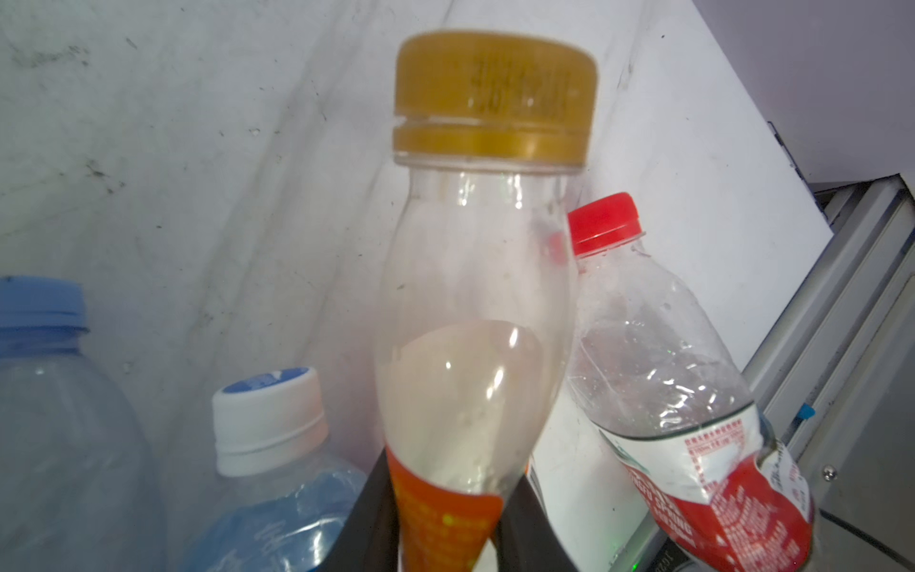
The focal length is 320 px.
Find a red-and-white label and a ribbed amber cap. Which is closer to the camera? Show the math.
Red-and-white label: at (732, 507), depth ≈ 12.0 cm
Ribbed amber cap: at (493, 96), depth ≈ 5.2 cm
Compare the depths: 5.2 < 12.0
Closer: ribbed amber cap
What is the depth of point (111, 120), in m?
0.120
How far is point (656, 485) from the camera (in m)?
0.135
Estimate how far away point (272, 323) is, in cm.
13.2
